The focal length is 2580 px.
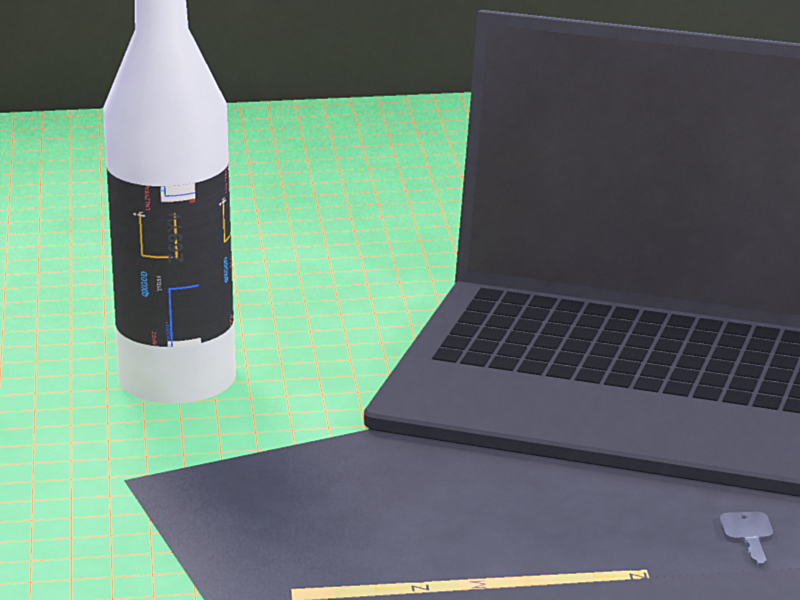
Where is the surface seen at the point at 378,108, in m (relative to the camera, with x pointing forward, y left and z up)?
(2.092, 0.017, 0.156)

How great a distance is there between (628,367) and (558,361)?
0.045 m

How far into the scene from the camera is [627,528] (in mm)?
1494

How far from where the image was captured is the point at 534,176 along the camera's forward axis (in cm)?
173.9

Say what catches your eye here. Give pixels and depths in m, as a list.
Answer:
- key (748, 532): 1.483 m

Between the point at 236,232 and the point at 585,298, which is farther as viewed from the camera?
the point at 236,232

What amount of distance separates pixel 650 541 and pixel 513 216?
338mm

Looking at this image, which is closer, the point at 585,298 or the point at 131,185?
the point at 131,185

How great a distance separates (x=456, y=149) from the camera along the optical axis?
201.3 cm

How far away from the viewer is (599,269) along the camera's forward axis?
5.695ft

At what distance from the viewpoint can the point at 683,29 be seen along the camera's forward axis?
212.1 centimetres

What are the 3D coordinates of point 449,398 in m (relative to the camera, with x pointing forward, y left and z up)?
(1.614, -0.031, -0.062)

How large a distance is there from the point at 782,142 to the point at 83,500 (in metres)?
0.516

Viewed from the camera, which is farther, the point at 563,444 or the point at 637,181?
the point at 637,181

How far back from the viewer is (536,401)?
1.610 metres

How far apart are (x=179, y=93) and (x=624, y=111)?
12.74 inches

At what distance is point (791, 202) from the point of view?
5.543ft

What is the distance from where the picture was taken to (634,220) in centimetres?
172.3
